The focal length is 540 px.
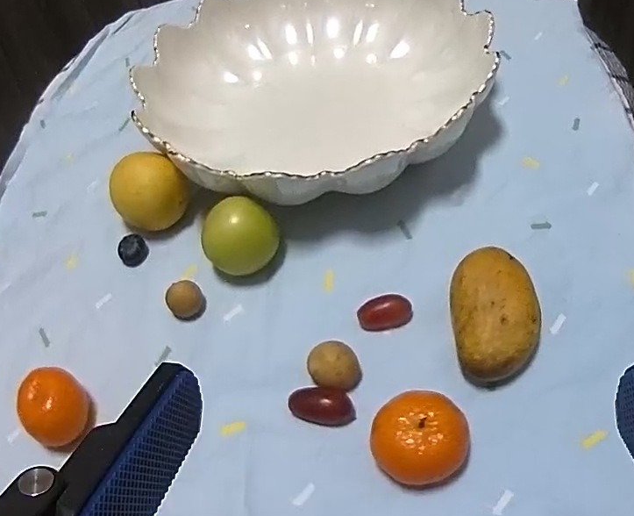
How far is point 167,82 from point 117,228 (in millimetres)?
128

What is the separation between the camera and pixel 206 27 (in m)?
0.454

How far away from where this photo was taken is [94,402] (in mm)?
302

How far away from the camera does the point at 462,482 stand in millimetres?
246

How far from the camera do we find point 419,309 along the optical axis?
31.2 cm

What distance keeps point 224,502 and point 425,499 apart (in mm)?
102

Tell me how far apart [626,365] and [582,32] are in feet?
1.138

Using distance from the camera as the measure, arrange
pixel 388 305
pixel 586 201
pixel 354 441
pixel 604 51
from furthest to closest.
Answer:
pixel 604 51
pixel 586 201
pixel 388 305
pixel 354 441

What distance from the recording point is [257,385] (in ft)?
0.978

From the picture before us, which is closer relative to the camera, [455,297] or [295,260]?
[455,297]

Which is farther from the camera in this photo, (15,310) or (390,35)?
(390,35)

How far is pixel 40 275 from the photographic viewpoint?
1.202 feet

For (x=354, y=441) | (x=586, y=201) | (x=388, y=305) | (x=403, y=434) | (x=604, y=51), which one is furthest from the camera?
(x=604, y=51)

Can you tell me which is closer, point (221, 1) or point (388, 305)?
point (388, 305)

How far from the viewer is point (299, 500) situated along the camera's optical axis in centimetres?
25.4

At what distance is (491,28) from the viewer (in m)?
0.367

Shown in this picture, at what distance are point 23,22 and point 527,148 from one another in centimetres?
99.5

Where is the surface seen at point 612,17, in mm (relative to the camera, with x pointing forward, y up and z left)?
(705, 384, -462)

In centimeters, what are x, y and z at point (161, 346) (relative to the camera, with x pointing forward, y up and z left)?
(32.2, -5.5, 9.7)

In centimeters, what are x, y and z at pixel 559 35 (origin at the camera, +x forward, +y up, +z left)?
(44.9, 21.3, -22.7)

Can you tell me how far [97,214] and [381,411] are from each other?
269 millimetres

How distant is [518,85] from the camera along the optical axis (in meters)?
0.421

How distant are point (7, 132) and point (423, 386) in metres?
1.102
